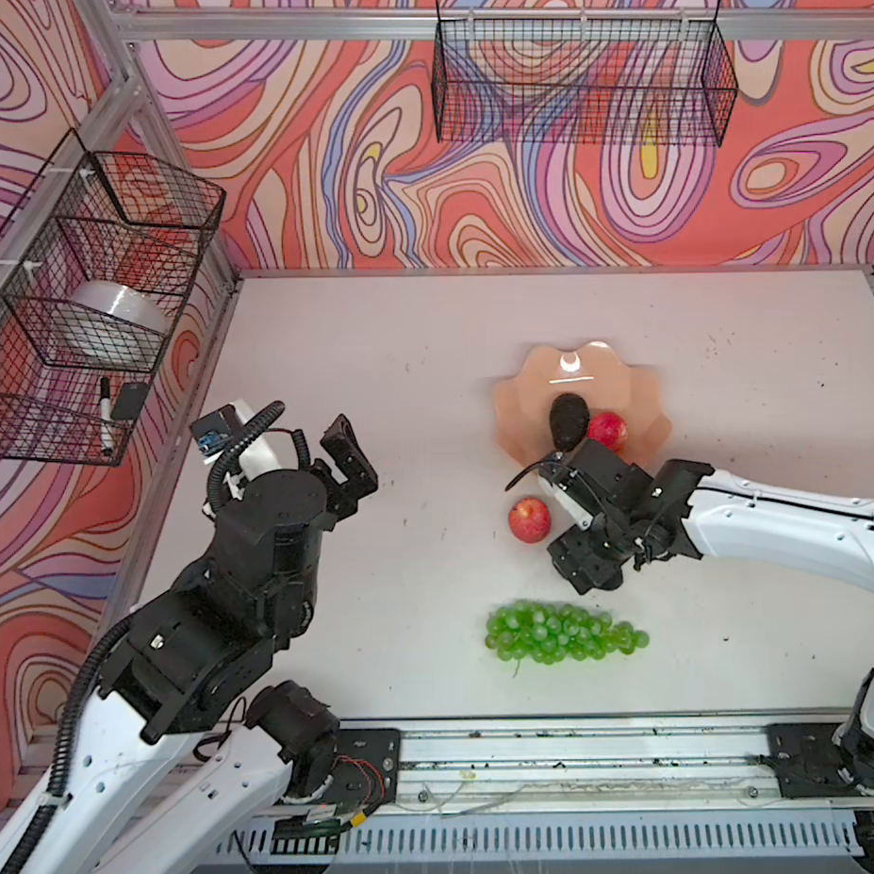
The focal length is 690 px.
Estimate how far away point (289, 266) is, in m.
1.263
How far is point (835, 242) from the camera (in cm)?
125.4
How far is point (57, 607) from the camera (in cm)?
81.9
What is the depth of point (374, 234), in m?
1.209
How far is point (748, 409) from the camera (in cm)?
105.9
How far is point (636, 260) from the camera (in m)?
1.274
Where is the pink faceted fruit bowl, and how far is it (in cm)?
(522, 399), 102.1 cm
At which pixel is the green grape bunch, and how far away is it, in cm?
(518, 633), 80.3 cm
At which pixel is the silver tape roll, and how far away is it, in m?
(141, 307), 0.748 m
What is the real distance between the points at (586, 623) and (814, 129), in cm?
79.4
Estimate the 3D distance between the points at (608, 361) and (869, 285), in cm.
54.6
